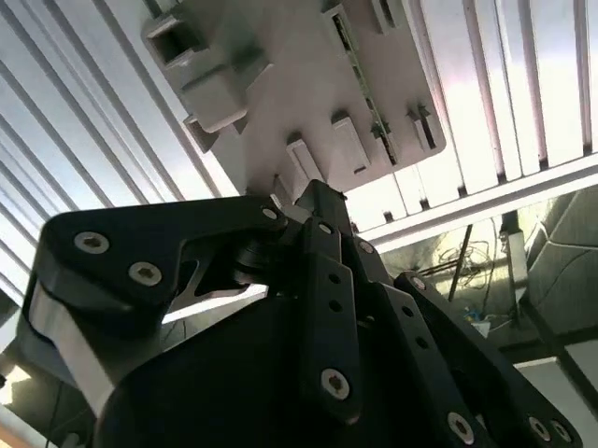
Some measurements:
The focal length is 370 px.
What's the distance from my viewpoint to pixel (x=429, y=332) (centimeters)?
9.2 cm

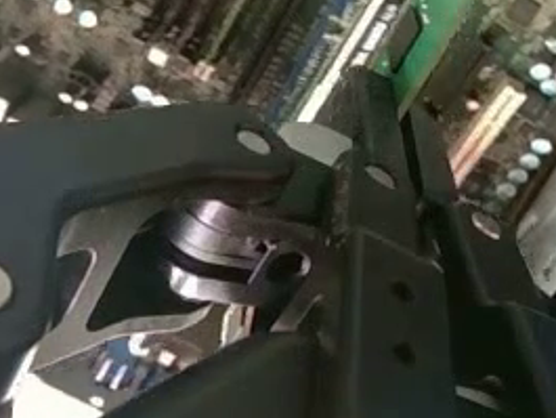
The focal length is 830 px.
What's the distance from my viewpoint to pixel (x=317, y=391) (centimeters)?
8.4 cm

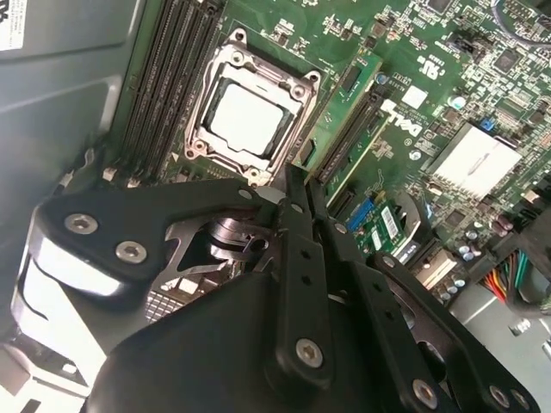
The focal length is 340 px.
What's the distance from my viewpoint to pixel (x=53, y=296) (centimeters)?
7.3 cm

